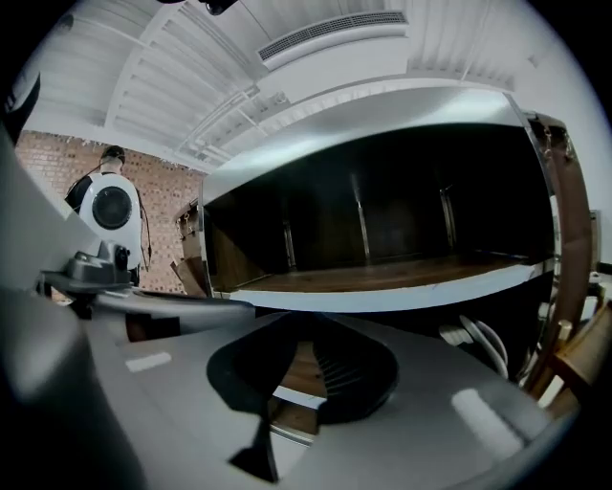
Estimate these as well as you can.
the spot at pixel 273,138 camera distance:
0.225 m.
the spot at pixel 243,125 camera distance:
1.798 m.
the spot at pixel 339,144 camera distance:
0.185 m.
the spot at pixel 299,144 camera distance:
0.207 m.
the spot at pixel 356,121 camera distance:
0.169 m.
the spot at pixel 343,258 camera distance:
0.611 m.
